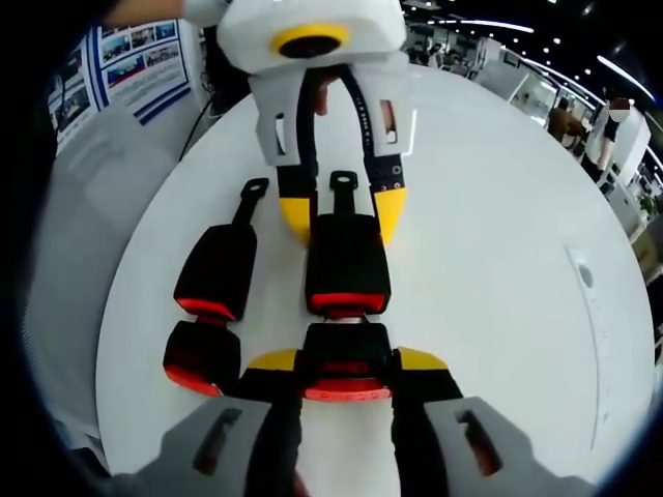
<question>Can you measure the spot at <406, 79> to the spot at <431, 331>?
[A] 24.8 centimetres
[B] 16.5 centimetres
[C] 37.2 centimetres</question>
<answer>B</answer>
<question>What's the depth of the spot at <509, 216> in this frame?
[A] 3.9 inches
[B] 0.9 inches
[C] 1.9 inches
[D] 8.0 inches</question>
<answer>D</answer>
